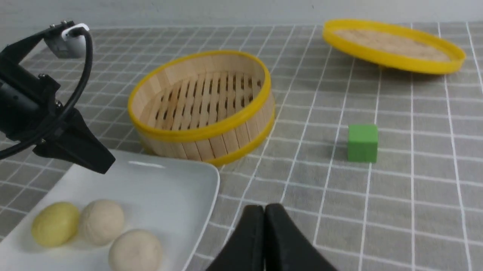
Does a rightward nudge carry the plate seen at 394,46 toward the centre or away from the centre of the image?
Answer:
Away from the centre
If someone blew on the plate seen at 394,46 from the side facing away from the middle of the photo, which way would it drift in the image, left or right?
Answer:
Left
